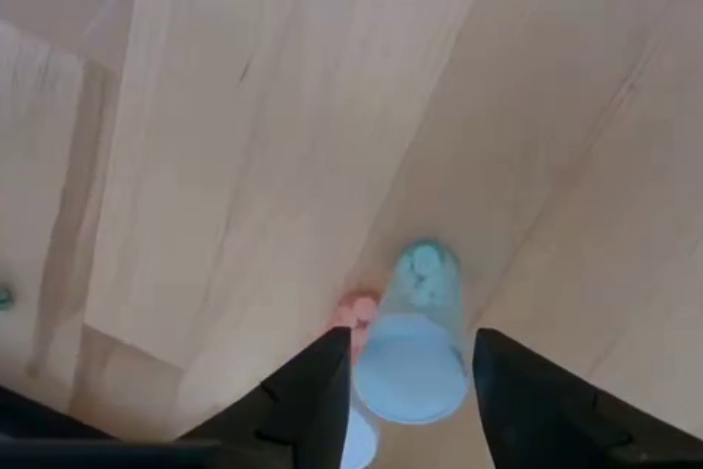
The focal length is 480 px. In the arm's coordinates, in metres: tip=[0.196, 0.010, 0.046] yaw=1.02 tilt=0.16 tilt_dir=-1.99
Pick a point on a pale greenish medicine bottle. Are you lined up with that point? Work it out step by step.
Pale greenish medicine bottle: pixel (410, 346)
Where the gripper would land: (415, 353)
Offset right in the picture ≈ -0.002 m
Offset up in the picture ≈ 0.003 m
Picture right, in the arm's axes = (cos(yaw), sin(yaw)) = (cos(1.02), sin(1.02)) = (0.523, 0.852)
Picture up, in the arm's axes = (-sin(yaw), cos(yaw)) = (-0.852, 0.523)
Move = offset right × picture right + offset up × picture up = -0.002 × (0.523, 0.852) + 0.003 × (-0.852, 0.523) = (-0.004, 0.000) m
New position = tip + move = (0.196, 0.010) + (-0.004, 0.000) = (0.192, 0.010) m
Length of the move = √((-0.004)² + 0.000²) = 0.004 m
Lined up (within 0.02 m)? 0.004 < 0.02, so yes
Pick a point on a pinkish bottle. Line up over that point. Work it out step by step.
Pinkish bottle: pixel (355, 312)
Where the gripper would land: (415, 353)
Offset right in the picture ≈ -0.026 m
Offset up in the picture ≈ -0.019 m (measured parallel to the ground, though from here the point appears above the landing spot)
Picture right, in the arm's axes = (cos(yaw), sin(yaw)) = (cos(1.02), sin(1.02)) = (0.523, 0.852)
Picture up, in the arm's axes = (-sin(yaw), cos(yaw)) = (-0.852, 0.523)
Move = offset right × picture right + offset up × picture up = -0.026 × (0.523, 0.852) + (-0.019) × (-0.852, 0.523) = (0.003, -0.032) m
New position = tip + move = (0.196, 0.010) + (0.003, -0.032) = (0.199, -0.022) m
Length of the move = √(0.003² + (-0.032)²) = 0.032 m
Lined up before moving (within 0.02 m)? 0.032 ≥ 0.02, so no
